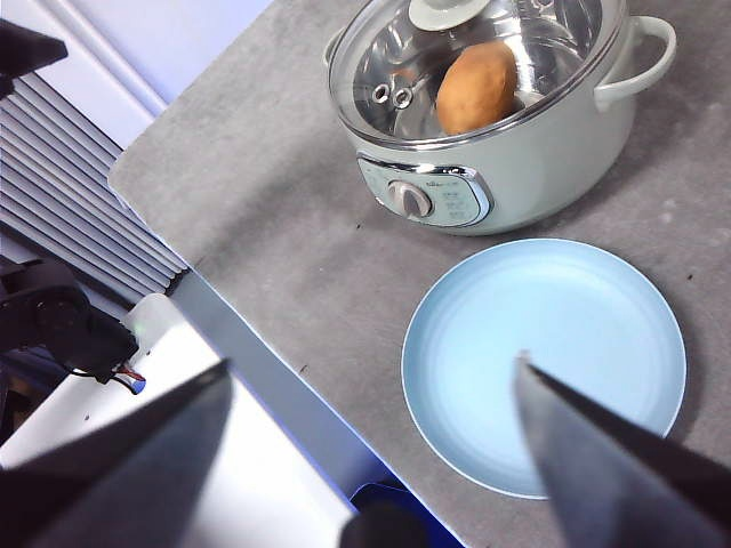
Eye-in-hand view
Pick the farther one: the orange-brown potato at pixel (x=479, y=86) or the spot at (x=142, y=121). Tell me briefly. Answer: The more distant is the spot at (x=142, y=121).
hey which is further back, the spot at (x=251, y=283) or the spot at (x=663, y=241)
Tell me briefly. Answer: The spot at (x=251, y=283) is the more distant one.
In terms of distance from the camera, does the spot at (x=191, y=77) exceed the plate at pixel (x=548, y=365)? Answer: yep
Which sits in front relative to the camera, the spot at (x=701, y=277) or the spot at (x=557, y=442)? Tell me briefly. Answer: The spot at (x=557, y=442) is closer to the camera.
